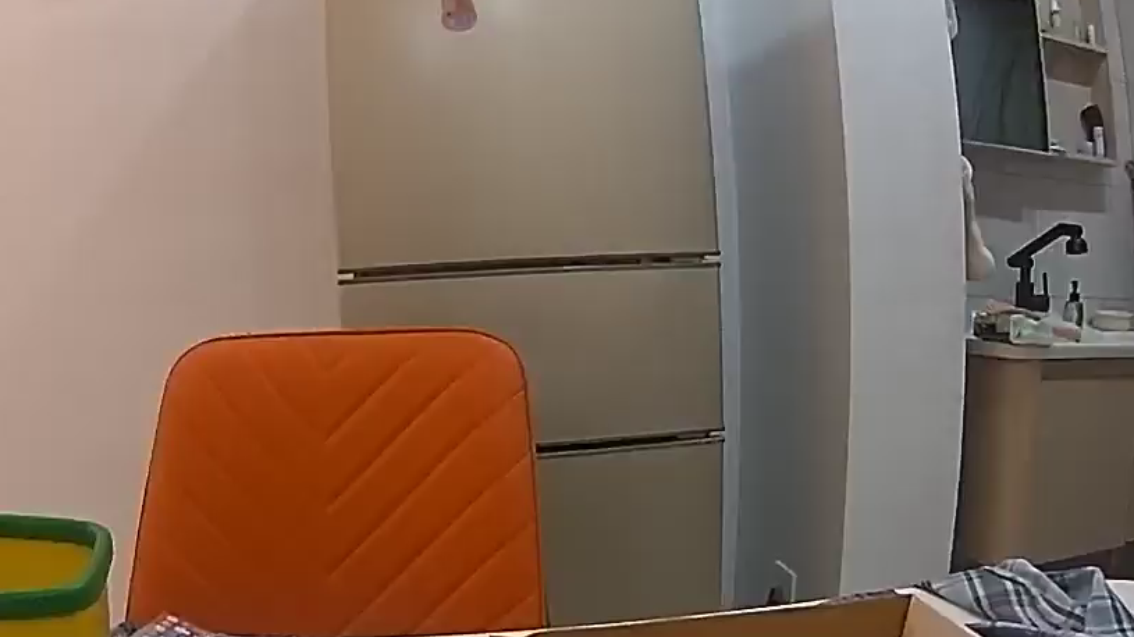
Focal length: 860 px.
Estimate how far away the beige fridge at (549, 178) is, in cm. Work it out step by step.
Physical span ≈ 50.4 cm
Edges: (336, 192), (711, 169)
Apparent span = sqrt((711 - 336)^2 + (192 - 169)^2) = 376 px
Distance from the camera = focal length * physical span / apparent span = 860 * 50.4 / 376 = 115.3 cm
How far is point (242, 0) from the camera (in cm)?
148.4
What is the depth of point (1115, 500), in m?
1.325
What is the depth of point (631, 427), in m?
1.144
